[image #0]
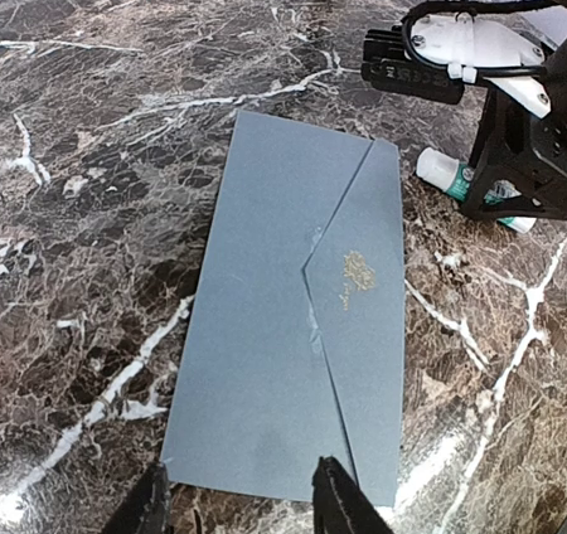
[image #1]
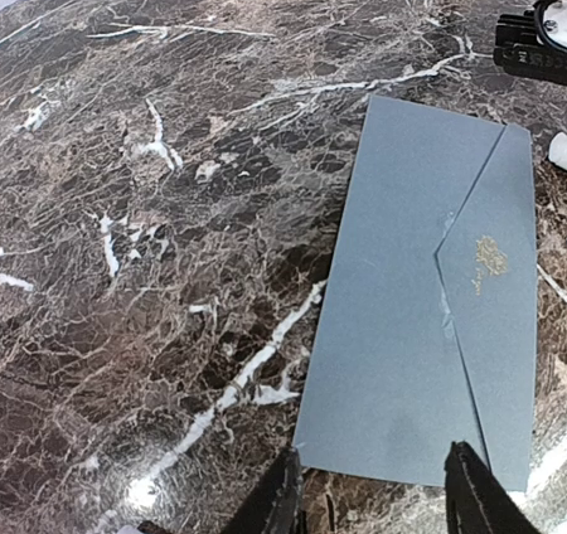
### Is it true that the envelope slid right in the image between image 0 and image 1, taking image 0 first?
yes

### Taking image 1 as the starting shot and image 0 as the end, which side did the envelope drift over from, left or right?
right

